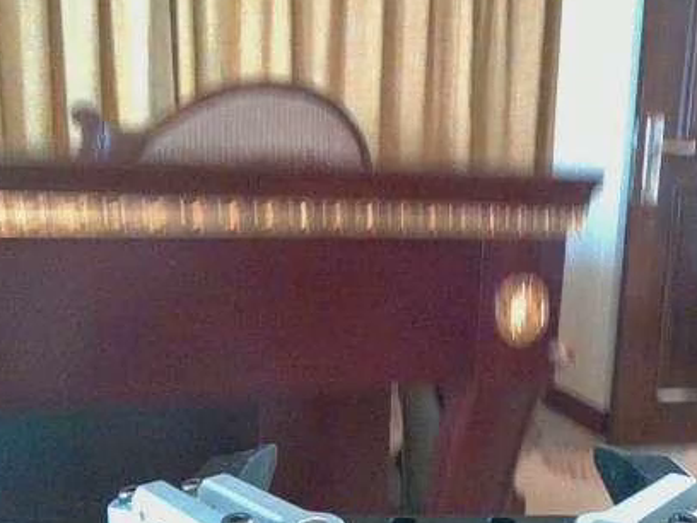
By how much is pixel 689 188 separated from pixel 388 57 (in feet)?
4.132

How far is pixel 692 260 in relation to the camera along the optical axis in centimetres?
191.9

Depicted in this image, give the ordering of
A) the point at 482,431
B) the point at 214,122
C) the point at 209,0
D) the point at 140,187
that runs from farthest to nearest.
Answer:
the point at 209,0 > the point at 214,122 > the point at 482,431 > the point at 140,187

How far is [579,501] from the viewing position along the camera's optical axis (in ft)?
5.204

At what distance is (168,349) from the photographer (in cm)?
41.6

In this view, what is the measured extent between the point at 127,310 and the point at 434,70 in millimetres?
2466

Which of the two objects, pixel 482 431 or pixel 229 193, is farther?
pixel 482 431

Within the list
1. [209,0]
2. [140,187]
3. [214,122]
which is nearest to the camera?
[140,187]

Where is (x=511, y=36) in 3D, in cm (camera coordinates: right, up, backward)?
(67.4, 92.4, -276.0)

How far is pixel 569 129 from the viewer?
228.2 cm

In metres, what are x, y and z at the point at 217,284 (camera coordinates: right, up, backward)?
(-0.079, -0.015, -0.418)

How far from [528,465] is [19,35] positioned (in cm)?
210.2

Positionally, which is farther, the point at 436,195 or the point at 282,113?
the point at 282,113

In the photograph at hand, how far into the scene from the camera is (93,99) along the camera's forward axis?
2320mm

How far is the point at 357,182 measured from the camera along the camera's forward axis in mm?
429

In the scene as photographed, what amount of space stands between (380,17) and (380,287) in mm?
2355

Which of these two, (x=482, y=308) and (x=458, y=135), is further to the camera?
(x=458, y=135)

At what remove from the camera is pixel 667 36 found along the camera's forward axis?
6.067 ft

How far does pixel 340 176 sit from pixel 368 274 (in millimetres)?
65

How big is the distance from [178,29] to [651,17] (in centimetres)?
155.5

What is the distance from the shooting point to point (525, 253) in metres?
0.466

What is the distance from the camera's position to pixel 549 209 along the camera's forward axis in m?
0.464

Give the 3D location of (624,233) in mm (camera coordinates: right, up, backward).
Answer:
(823, 85, -1939)
